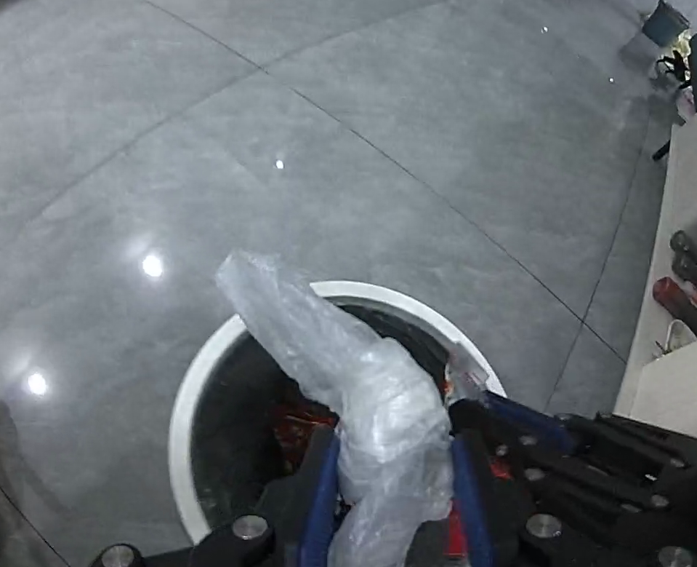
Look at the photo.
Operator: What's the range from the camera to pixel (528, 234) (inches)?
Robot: About 31.1 in.
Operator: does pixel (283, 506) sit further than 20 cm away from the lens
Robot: Nope.
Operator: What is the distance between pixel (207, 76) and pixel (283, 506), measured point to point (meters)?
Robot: About 0.863 m.
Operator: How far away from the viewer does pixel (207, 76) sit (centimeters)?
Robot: About 77.1 cm.
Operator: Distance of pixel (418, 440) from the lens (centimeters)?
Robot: About 10.2 cm.
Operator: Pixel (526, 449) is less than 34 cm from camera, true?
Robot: Yep.
